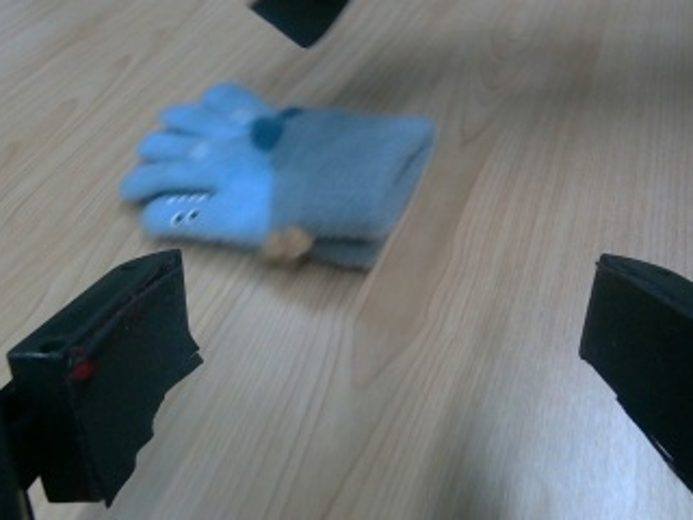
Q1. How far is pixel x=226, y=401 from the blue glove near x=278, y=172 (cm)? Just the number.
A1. 9.2

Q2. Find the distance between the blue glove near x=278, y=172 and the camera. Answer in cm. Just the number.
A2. 19.2

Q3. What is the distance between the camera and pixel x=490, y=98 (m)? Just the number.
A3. 0.240

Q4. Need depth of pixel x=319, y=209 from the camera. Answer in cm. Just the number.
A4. 17.5

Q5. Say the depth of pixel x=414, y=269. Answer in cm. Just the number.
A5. 17.7

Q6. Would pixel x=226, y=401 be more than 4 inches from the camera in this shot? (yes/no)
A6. yes

